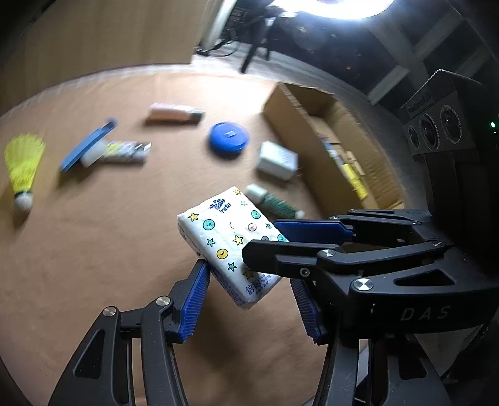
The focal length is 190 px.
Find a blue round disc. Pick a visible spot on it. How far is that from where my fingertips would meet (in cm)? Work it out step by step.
Where the fingertips would meet: at (250, 262), depth ≈ 13.1 cm
Blue round disc: at (227, 137), depth ≈ 21.8 cm
Forward = object depth − fingertip depth = 21.8 − 13.1 = 8.7 cm
Right of the fingertips ≈ -2.8 cm
Down from the fingertips ≈ -12.6 cm
Straight-line distance = √(forward² + right² + down²) = √(8.7² + (-2.8)² + (-12.6)²) = 15.6 cm
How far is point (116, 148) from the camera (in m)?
0.159
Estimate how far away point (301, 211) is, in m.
0.215
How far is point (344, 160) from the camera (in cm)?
32.6
